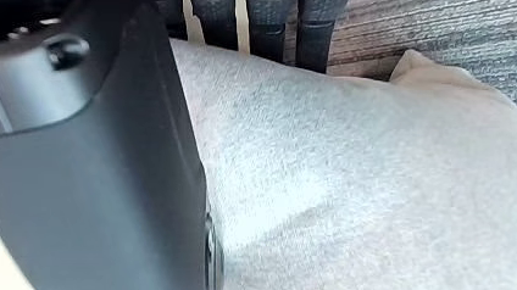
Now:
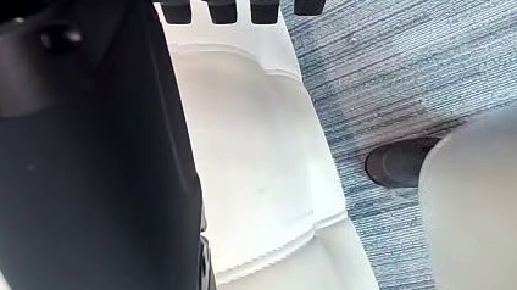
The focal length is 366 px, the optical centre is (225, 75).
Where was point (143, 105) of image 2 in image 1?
on the gripper
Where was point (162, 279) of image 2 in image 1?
on the gripper
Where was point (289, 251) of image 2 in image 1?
out of view
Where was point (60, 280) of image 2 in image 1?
on the gripper
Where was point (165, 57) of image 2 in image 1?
on the gripper
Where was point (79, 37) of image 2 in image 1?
on the gripper
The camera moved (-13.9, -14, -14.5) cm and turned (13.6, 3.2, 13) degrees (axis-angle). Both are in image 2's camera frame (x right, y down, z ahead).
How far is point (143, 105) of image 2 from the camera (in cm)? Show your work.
Match in image 1: it moves with the camera, so can't triangulate
Depth by eye: about 5.1 cm
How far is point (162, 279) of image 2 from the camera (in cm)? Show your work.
Match in image 1: it moves with the camera, so can't triangulate
Depth by eye: about 6.5 cm
